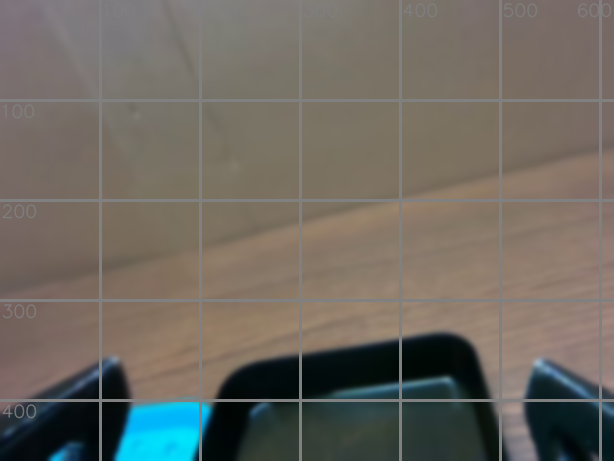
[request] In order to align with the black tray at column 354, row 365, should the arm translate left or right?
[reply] From what I can see, right.
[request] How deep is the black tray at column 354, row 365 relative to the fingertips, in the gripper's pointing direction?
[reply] 169 mm more.
